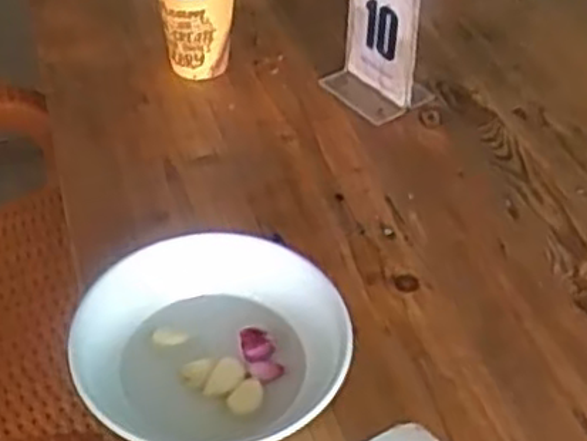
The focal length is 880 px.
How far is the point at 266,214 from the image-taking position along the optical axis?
671 millimetres

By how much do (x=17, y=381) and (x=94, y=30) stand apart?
40.1 centimetres

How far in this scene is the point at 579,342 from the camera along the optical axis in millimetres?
572

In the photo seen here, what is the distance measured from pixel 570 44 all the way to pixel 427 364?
15.44 inches

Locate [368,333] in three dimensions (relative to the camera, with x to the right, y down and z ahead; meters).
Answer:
(0.048, 0.073, 0.577)

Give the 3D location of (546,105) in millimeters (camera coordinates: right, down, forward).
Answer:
(212, -96, 760)

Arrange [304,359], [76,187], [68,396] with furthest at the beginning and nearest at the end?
[68,396] → [76,187] → [304,359]

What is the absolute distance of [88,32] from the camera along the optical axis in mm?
853

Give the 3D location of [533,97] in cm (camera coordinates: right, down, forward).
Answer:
(20.4, -10.5, 77.0)

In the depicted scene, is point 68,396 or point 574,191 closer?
point 574,191

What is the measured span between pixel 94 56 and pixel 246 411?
0.456 metres

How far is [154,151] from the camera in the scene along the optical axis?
2.371 feet

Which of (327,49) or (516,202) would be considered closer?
(516,202)

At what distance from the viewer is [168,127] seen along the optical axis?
28.75 inches

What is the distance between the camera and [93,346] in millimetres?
507

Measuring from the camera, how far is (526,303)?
0.598 m

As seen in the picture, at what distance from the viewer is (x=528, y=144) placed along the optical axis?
0.723m

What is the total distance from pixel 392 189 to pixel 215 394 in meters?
0.244

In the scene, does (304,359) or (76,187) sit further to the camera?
(76,187)

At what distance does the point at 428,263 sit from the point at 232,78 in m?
0.269

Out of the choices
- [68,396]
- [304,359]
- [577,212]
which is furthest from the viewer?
[68,396]

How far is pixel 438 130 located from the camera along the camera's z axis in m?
0.737

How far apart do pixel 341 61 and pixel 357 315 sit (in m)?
0.287
